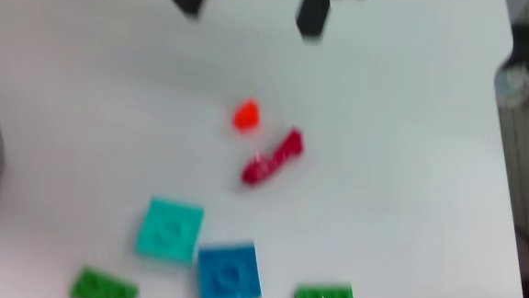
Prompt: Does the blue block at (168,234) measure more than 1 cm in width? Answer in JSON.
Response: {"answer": true}

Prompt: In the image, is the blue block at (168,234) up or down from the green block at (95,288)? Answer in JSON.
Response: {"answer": "up"}

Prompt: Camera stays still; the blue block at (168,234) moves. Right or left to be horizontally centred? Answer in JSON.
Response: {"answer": "right"}

